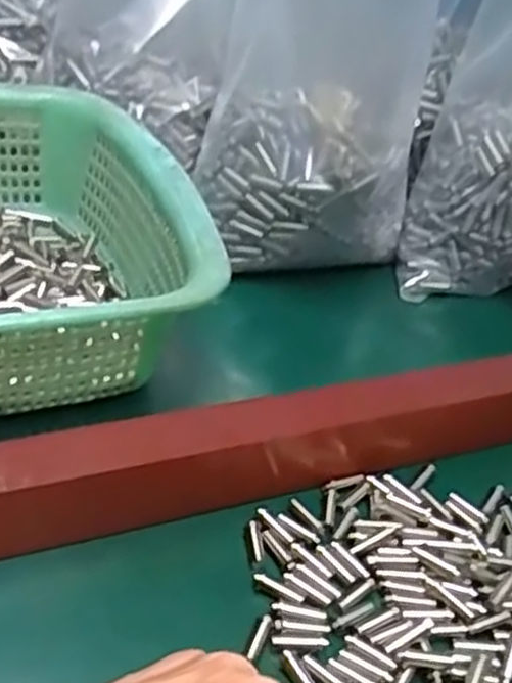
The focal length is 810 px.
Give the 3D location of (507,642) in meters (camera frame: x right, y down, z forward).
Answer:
(0.097, 0.116, 0.303)

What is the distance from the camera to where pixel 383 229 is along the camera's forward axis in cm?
52.5

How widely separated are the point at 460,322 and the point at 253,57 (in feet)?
0.674

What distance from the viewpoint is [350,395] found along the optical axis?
35.9cm

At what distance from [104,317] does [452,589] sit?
17.8cm

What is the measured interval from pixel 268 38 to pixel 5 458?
1.058 feet

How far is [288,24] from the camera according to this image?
1.642 ft

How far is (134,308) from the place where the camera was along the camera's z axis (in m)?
0.330

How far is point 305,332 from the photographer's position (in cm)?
51.8

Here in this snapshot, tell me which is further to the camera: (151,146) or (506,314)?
(506,314)

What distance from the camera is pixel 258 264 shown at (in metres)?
0.502

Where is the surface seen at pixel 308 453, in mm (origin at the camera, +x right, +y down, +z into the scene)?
(23, 50, 356)

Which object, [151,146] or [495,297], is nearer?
[151,146]

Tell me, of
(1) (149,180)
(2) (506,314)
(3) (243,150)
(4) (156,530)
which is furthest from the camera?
(2) (506,314)

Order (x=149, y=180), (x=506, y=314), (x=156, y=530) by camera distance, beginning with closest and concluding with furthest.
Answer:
(x=156, y=530) < (x=149, y=180) < (x=506, y=314)

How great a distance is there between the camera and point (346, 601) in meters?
0.308

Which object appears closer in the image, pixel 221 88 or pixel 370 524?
pixel 370 524

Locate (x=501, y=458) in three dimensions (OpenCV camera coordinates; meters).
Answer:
(0.122, 0.059, 0.406)

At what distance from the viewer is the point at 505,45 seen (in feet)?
1.643

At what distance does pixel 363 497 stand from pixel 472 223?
219mm

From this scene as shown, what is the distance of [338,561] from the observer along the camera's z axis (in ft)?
1.068

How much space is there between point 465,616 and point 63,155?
1.127 ft

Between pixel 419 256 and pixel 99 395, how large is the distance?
0.248 meters
